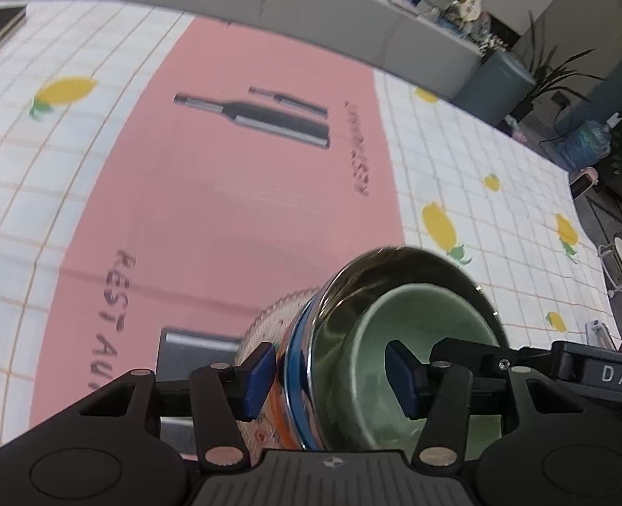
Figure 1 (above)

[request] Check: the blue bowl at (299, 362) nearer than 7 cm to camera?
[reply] no
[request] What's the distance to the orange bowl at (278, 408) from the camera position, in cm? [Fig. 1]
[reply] 12.6
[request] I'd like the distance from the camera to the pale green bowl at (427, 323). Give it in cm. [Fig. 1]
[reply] 17.7
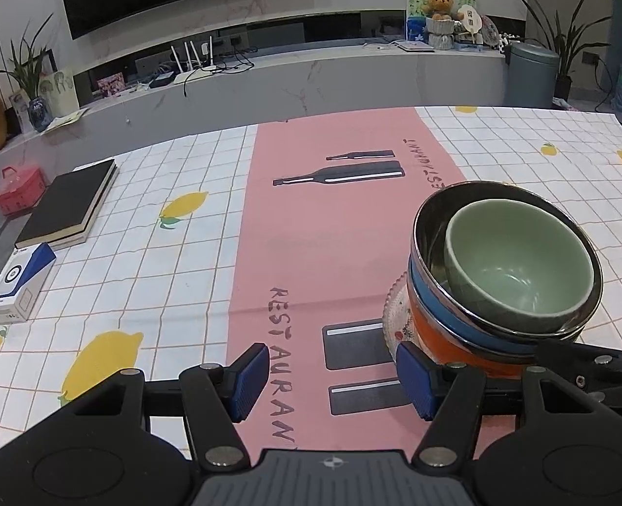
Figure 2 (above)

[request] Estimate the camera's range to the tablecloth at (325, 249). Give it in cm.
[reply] 38.3
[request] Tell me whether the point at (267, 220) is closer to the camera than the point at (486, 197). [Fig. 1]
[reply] yes
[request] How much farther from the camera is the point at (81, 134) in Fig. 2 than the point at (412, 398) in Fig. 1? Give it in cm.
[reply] 137.5
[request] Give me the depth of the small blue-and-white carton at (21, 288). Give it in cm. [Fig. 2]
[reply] 35.0
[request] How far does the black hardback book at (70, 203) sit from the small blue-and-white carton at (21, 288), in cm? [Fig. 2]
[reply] 19.3
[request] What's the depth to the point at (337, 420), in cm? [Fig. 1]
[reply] 12.6
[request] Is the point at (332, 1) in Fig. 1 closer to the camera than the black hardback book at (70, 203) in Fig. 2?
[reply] no
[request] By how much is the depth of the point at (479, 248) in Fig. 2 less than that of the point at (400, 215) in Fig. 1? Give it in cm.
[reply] 15.9
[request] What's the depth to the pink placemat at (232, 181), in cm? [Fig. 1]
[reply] 31.8
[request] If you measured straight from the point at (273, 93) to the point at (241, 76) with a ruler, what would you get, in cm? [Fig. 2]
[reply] 16.3
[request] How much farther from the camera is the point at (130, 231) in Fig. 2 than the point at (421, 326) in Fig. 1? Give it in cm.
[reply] 27.7
